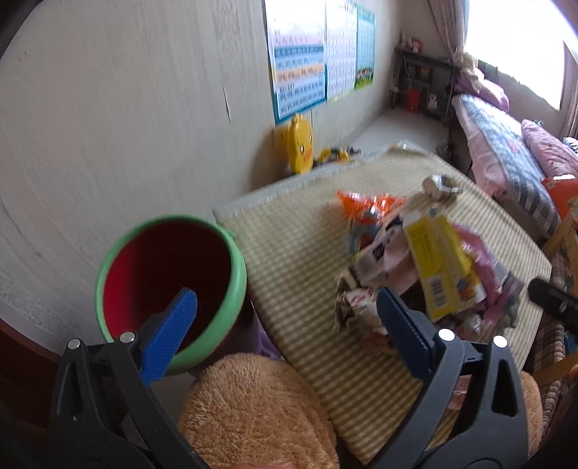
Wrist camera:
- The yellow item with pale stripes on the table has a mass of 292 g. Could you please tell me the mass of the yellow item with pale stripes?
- The yellow item with pale stripes has a mass of 292 g.
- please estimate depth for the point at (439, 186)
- The range from the camera to the point at (439, 186) is 34.1 cm.
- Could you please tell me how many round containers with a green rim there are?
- There is one round container with a green rim.
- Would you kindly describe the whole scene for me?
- A cluttered tabletop in a room holds a heap of crumpled, colourful items, including a yellow one with pale stripes. A round container stands to the left, posters hang on the wall, and patterned bedding is visible at the right. Dark gripper fingers with blue faces reach in from the bottom of the view.
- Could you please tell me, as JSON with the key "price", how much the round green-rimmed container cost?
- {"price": "cannot be determined from the photo"}
